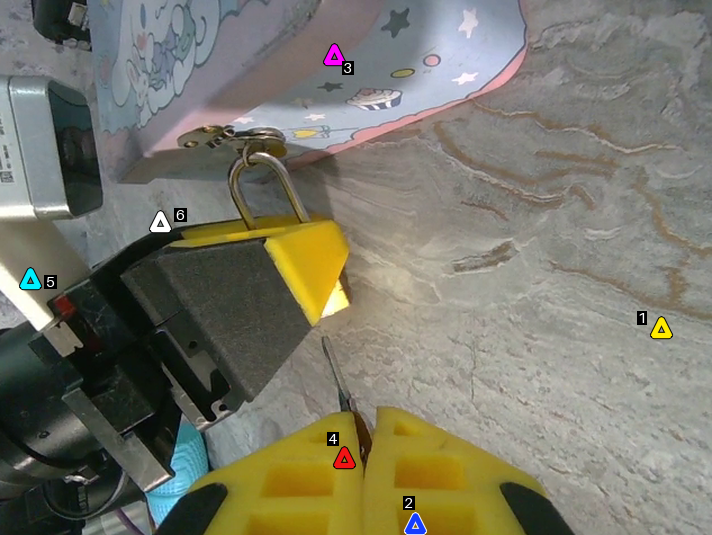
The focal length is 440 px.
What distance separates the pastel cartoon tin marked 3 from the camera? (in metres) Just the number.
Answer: 0.098
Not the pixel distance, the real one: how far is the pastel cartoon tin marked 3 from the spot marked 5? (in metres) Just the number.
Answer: 0.117
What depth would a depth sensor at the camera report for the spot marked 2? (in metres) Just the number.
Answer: 0.058
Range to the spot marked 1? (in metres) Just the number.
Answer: 0.106
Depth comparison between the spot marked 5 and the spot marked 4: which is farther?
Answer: spot marked 5
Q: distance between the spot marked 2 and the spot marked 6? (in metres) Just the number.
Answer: 0.374
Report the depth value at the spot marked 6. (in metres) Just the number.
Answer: 0.379
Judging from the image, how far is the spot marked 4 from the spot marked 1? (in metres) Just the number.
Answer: 0.086
